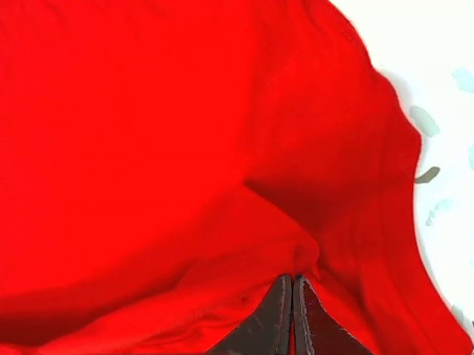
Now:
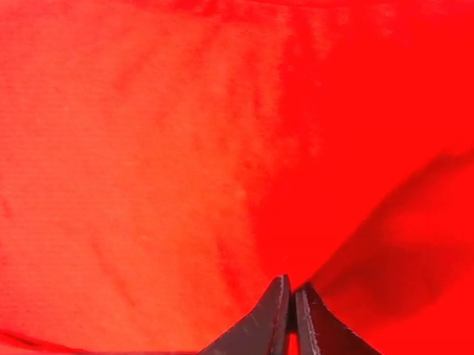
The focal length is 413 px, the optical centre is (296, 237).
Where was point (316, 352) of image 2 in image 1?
on the gripper
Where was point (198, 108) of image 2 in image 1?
[31, 274]
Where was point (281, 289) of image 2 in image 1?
on the gripper
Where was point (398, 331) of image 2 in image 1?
out of view
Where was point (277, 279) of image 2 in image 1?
on the gripper
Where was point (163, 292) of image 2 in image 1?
out of view
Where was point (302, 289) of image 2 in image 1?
on the gripper
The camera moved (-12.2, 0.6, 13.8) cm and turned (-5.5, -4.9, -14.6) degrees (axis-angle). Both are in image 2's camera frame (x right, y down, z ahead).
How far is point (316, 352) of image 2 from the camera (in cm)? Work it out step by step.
Match in image 1: it moves with the camera, so can't triangulate
Depth ≈ 8.0 cm
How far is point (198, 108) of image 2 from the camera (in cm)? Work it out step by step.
Match in image 1: (31, 274)
Lens distortion: small
With the camera's turn undone = (31, 274) rotated by (5.5, 4.9, 14.6) degrees = (81, 173)
Shift in x = 81 - 198 = -117 px
Pixels from centre = 81 - 296 = -215 px
Depth = (focal length * move right - pixels from centre * move ahead) / shift = (413 * (-12.2) - (-215) * 13.8) / (-117) = (-5038.6 - (-2967)) / (-117) = -2071.6 / (-117) = 17.7 cm
